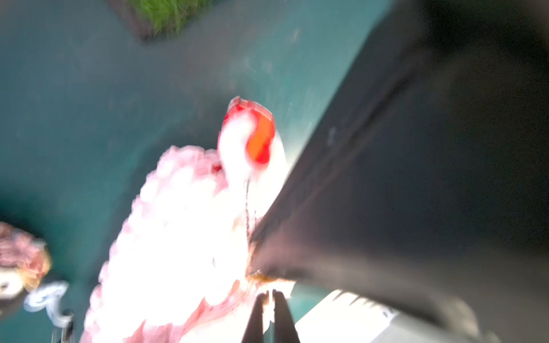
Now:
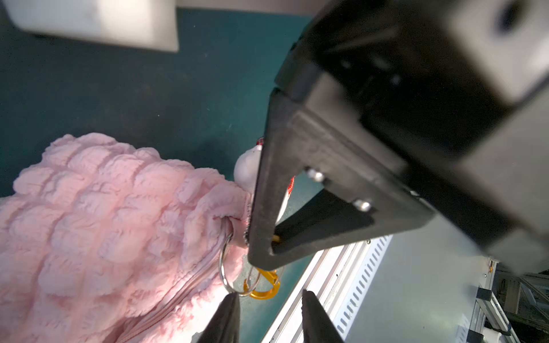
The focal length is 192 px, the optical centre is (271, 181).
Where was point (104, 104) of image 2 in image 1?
[199, 113]
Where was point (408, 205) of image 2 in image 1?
moved
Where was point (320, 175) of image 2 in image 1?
moved
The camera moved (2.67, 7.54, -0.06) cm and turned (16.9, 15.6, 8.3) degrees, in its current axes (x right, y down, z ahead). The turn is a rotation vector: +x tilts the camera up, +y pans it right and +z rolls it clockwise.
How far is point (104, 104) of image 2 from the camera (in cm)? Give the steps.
Match in image 1: (199, 113)
Lens distortion: small
Corrected for the turn = (199, 113) rotated by (-16.9, -15.6, -8.3) degrees = (131, 183)
Shift in y = 183 - 104 = 79 px
Pixels from centre = 183 - 181 = 2 px
Depth = (focal length * move down - pixels from centre * move ahead) / shift = (192 * 7.54 - 2 * (-0.06)) / 79 = (1447.68 - (-0.12)) / 79 = 1447.8 / 79 = 18.3 cm
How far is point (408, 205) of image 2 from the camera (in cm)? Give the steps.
Match in image 1: it moved, so can't triangulate
Depth by eye ≈ 6.5 cm
